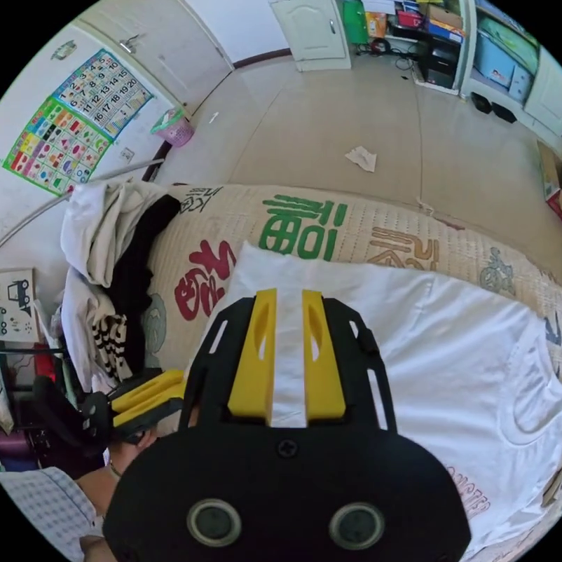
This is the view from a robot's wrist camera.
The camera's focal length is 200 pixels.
I'd like to know the distance between the spot at <413, 345> and the paper scrap @ <361, 158>. (Unit: centimeters) Return JSON. Answer: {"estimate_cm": 80.6}
what depth is the paper scrap @ <361, 158> at
(Unit: centimeters) Return JSON. Answer: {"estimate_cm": 68.8}
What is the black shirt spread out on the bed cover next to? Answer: The spread-out shirt is white, not black; it's next to a pile of clothes.
distance camera the white shirt @ <458, 368>
(Unit: centimeters) Return JSON. Answer: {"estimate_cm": 13.2}
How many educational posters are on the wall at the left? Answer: There are two posters on the wall.
Answer this for the image: the spot at <147, 262> closer to the camera than the spot at <318, 176>? Return JSON. Answer: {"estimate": true}
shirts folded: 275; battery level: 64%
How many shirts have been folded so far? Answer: So far, 275 shirts have been folded.
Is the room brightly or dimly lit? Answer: The room is brightly lit.
